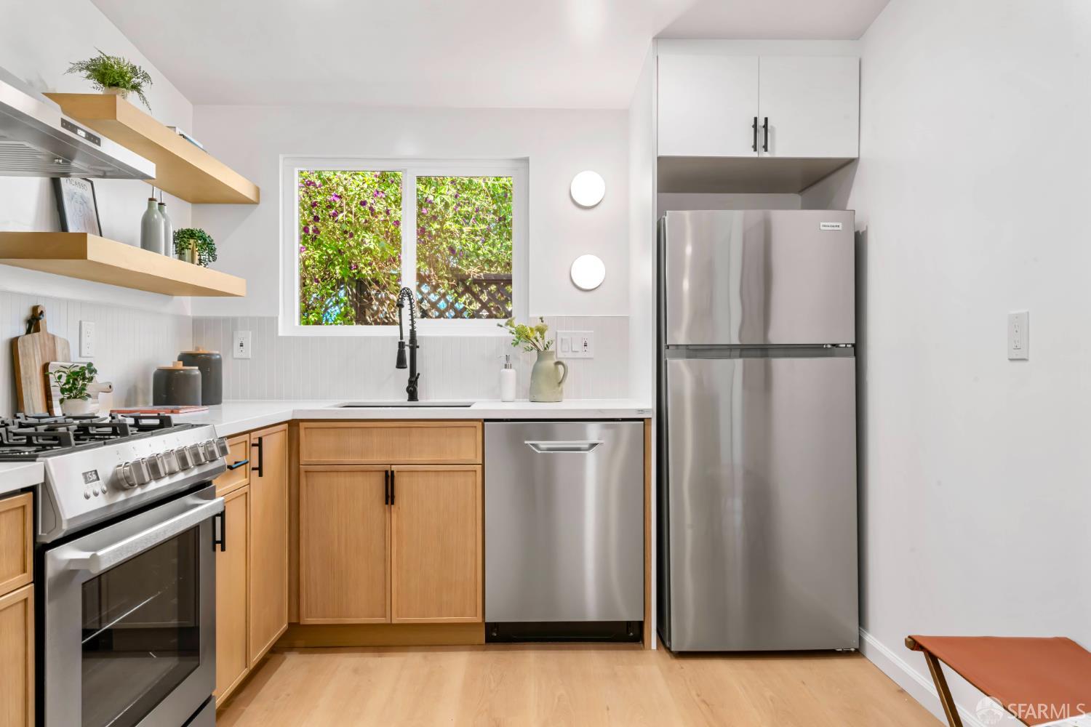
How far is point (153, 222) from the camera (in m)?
2.82
